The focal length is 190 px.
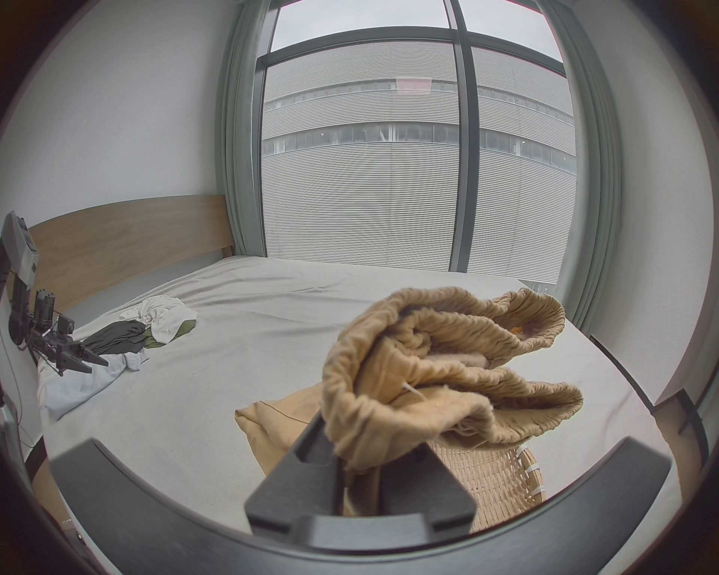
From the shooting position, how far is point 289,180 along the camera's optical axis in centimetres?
120.5

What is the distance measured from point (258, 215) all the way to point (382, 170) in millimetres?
912

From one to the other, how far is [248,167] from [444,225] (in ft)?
4.45

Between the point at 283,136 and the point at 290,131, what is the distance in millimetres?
67

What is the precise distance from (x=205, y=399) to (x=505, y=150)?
1570 millimetres

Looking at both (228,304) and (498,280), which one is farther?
(498,280)

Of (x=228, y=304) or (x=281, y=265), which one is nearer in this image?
(x=228, y=304)

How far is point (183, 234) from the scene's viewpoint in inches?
35.80

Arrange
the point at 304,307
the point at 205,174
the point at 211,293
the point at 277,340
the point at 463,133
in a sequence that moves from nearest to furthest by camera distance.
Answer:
1. the point at 277,340
2. the point at 304,307
3. the point at 211,293
4. the point at 463,133
5. the point at 205,174

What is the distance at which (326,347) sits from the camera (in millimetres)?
443

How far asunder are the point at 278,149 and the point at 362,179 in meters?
0.68

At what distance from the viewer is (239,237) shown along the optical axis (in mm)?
1282

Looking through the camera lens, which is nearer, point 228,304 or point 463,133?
point 228,304

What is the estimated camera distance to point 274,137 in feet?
3.68

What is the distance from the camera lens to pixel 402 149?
3.290ft

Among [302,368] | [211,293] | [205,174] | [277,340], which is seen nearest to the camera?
[302,368]

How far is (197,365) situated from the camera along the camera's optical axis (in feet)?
1.15

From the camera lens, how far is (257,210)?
1223 mm

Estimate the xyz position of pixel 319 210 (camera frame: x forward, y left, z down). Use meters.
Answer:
(1.231, 0.258, -0.521)

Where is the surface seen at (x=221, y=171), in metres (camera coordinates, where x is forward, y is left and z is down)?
(1.102, 1.010, -0.858)

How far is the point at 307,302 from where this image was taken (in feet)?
2.16

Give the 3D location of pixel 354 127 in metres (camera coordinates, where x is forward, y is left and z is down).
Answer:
(1.001, 0.025, -1.008)

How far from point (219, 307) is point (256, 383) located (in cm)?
41.3
